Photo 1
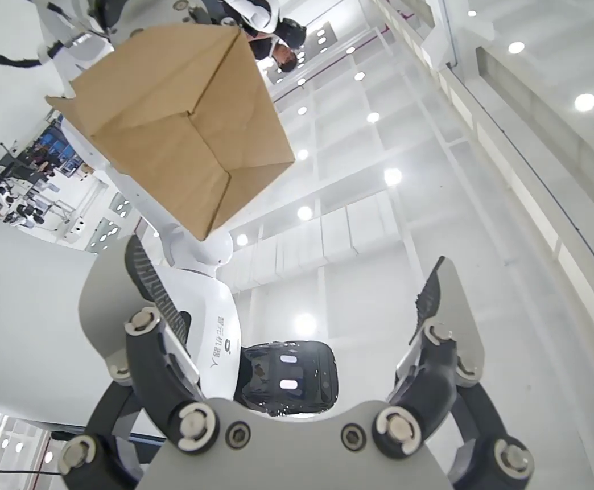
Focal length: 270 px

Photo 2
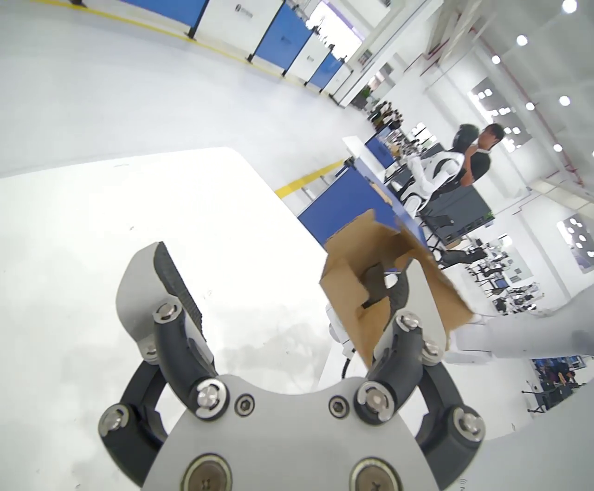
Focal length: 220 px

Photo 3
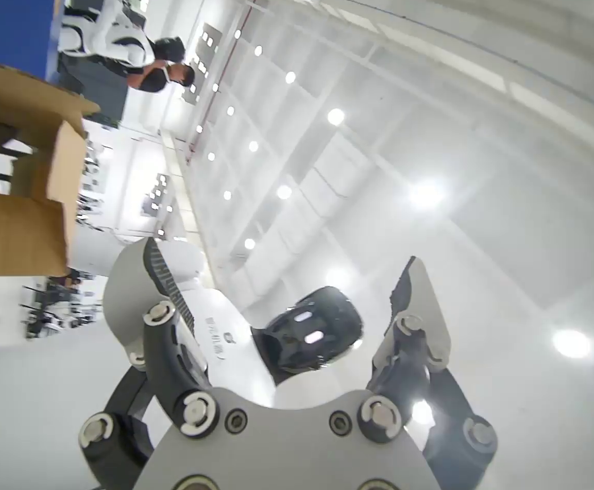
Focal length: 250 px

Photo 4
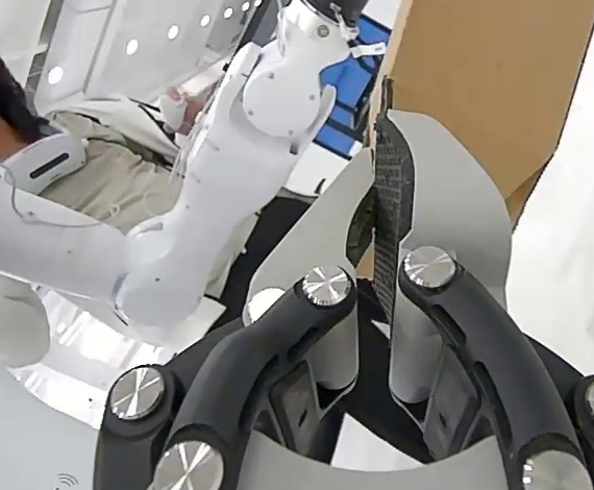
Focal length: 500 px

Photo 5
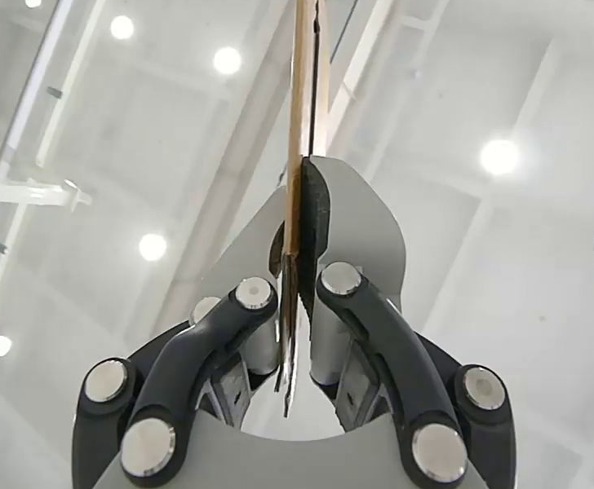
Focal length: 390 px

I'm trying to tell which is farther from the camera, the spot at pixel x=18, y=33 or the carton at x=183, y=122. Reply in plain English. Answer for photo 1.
The spot at pixel x=18, y=33, by depth.
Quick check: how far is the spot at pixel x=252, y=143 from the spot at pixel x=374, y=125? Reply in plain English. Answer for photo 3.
It's about 3198 millimeters.
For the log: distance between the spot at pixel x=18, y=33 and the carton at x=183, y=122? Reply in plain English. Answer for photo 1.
I get 3737 millimeters.
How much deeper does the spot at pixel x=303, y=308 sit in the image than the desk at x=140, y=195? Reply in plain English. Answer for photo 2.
Approximately 121 millimeters.
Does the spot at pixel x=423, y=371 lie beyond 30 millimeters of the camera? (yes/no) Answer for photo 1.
yes
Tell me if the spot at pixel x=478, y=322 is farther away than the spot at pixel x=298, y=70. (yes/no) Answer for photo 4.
no
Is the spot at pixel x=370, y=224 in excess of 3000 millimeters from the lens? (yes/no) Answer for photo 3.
yes
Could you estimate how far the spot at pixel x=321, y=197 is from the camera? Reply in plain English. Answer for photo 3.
Close to 5312 millimeters.
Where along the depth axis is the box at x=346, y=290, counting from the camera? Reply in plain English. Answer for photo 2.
Looks like 177 millimeters.
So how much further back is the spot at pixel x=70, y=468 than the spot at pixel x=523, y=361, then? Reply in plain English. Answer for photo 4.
The spot at pixel x=70, y=468 is farther by 309 millimeters.
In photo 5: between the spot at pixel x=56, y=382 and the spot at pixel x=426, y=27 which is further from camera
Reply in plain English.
That would be the spot at pixel x=56, y=382.
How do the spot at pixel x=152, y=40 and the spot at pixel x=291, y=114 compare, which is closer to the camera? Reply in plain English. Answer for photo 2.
The spot at pixel x=152, y=40 is closest.
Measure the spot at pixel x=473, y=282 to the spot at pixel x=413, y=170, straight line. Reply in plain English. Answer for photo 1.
Roughly 2481 millimeters in a straight line.
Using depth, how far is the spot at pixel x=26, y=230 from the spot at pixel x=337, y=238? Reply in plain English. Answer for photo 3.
Best guess: 4944 millimeters.
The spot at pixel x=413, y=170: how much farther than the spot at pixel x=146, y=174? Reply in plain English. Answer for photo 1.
Roughly 5304 millimeters.
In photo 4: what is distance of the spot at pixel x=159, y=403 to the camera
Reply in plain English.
Depth: 84 millimeters.
